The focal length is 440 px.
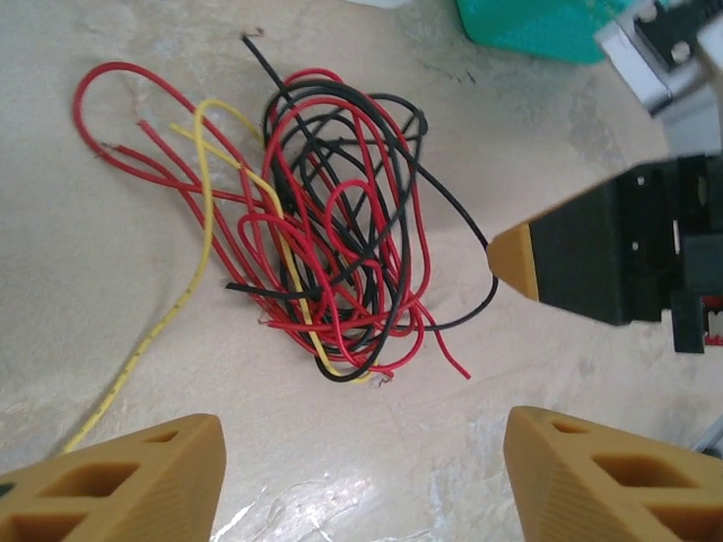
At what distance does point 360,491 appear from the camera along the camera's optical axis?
23.0 centimetres

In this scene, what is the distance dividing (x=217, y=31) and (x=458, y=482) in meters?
0.294

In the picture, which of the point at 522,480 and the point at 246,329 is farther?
the point at 246,329

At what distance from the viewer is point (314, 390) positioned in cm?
22.7

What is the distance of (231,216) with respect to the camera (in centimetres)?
22.1

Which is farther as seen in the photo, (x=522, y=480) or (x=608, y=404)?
(x=608, y=404)

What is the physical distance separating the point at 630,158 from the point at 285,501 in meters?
0.495

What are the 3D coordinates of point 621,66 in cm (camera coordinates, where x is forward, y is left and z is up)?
(16.7, -10.1, 7.7)

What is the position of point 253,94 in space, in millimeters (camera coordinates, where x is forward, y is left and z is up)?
(241, 57, 96)

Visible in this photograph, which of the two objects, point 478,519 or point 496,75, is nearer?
point 478,519

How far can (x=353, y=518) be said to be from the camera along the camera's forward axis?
0.224m

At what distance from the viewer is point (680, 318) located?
0.153 meters

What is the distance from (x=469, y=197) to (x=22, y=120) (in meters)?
0.263

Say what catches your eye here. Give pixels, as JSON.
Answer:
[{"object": "yellow wire", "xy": [205, 260]}]

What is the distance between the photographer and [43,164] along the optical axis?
7.11 inches

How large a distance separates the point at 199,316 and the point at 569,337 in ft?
0.960

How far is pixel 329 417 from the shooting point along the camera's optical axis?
22.9cm

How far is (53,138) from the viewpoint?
7.26 inches
